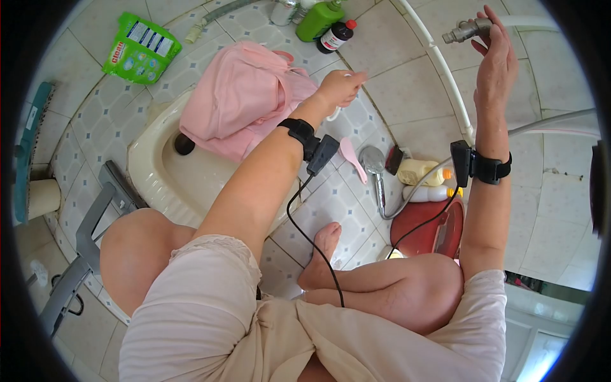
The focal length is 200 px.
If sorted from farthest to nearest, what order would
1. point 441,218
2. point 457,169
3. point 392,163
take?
point 392,163, point 441,218, point 457,169

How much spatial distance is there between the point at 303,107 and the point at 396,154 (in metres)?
0.540

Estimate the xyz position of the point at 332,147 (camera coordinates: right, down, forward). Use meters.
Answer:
(0.038, -0.072, 0.317)

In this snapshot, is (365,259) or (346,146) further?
(365,259)

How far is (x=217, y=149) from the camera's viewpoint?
454 mm

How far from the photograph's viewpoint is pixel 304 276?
57.7 cm

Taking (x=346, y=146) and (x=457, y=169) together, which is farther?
(x=346, y=146)

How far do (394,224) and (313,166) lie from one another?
0.611 m

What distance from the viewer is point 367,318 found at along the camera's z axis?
0.229m

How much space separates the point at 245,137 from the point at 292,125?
9.26 inches

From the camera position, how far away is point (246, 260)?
0.186 meters

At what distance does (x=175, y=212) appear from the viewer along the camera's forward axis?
0.437m

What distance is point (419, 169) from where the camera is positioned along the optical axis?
662mm

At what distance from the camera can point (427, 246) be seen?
23.21 inches

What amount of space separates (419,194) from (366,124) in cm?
34.7

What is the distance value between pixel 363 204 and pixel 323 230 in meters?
0.201

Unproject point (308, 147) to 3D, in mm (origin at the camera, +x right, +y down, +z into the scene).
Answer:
(-2, -68, 304)

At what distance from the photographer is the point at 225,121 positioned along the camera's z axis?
42.1cm

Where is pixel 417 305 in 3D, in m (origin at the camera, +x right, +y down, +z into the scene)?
(0.159, 0.167, 0.218)

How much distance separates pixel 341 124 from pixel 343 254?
461 millimetres

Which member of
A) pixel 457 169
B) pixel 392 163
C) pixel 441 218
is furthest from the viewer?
pixel 392 163

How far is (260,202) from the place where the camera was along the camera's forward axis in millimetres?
242
